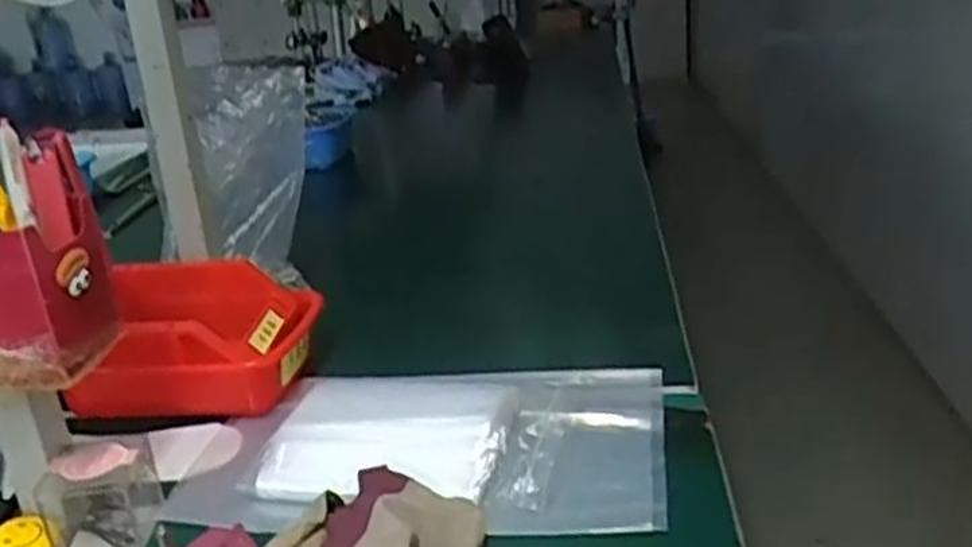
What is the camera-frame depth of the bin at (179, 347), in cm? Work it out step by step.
Edge pixels: (65, 390), (289, 386)
Actual span across the view ~ 18.4 cm
Span in pixels = sqrt((289 - 65)**2 + (390 - 386)**2) = 224 px
Focal length ~ 900 px
Distance = focal length * actual span / span in pixels = 900 * 18.4 / 224 = 73.9 cm
